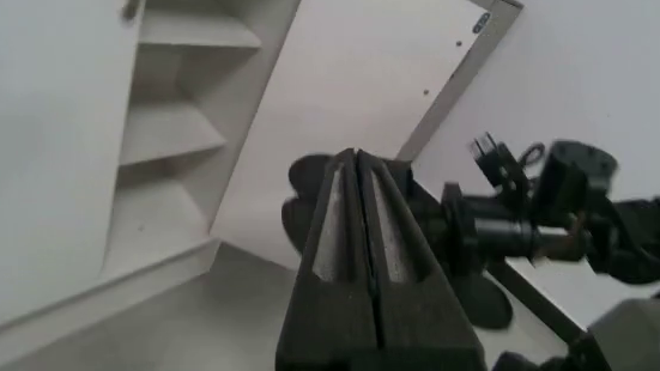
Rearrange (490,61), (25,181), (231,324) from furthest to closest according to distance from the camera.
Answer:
(490,61) → (231,324) → (25,181)

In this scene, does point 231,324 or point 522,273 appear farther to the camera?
point 522,273

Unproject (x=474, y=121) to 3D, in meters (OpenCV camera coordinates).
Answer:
(0.534, -0.238, 1.445)

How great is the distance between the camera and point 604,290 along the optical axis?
4.450ft

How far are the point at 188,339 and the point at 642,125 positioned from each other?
1377mm

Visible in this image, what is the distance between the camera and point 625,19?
1126mm

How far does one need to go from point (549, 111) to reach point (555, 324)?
804mm

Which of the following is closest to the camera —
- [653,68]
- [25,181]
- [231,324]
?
[25,181]

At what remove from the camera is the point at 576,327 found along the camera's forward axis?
4.702 feet

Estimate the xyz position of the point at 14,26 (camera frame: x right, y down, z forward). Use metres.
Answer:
(-0.235, -0.118, 0.280)

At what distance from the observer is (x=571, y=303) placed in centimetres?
143.2

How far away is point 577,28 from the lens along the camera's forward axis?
47.06 inches

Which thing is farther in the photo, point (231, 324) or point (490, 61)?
point (490, 61)

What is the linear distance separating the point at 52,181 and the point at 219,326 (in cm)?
57.1

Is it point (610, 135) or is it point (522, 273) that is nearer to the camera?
point (610, 135)

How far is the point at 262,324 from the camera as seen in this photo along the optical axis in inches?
35.85

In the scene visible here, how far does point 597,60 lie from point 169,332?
139.3cm

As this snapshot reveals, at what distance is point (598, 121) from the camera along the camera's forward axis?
4.029ft

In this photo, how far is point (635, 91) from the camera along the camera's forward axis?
1.157 metres

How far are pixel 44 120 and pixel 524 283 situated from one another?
1.607 m

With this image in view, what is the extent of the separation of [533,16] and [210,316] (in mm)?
1310

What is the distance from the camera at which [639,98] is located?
115.6cm

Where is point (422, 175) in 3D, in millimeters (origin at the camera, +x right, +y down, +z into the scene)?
(376, -43, 1608)
